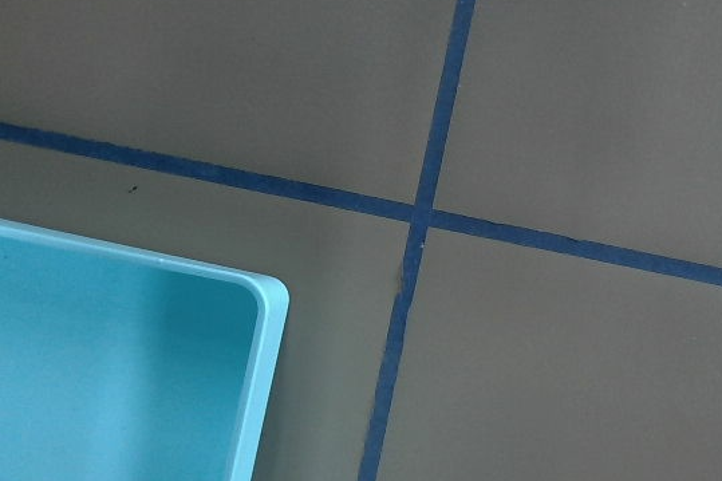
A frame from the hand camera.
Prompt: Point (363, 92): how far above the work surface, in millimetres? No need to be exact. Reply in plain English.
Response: Its height is 0 mm.

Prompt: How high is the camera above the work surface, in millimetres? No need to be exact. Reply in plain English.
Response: It's 355 mm up.

